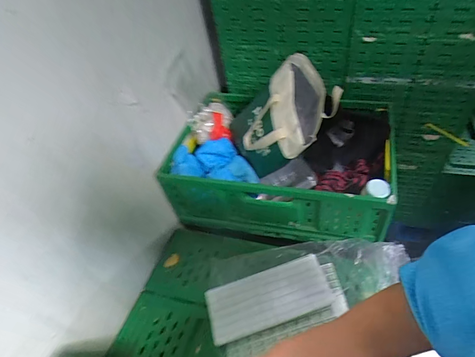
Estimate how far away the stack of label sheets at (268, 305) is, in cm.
70.2
